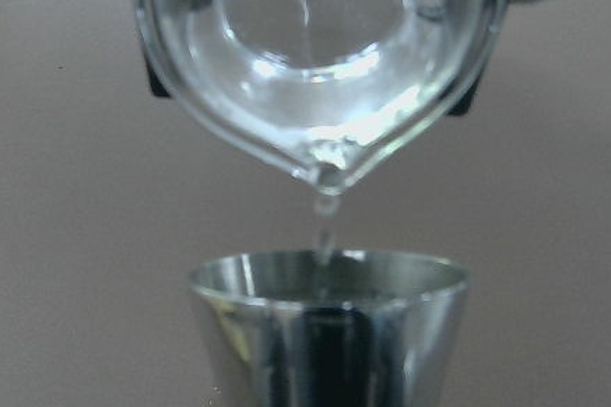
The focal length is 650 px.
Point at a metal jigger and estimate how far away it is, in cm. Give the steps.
Position in the image: (330, 350)
Opposite edges: (214, 368), (443, 368)
Size in pixels = 443 − 214 = 229 px
Real size ≈ 3.6 cm
Distance = focal length × real size / size in pixels = 650 × 3.6 / 229 = 10.2 cm
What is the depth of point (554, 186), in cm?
40.1
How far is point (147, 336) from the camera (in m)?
0.319
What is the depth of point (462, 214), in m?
0.382
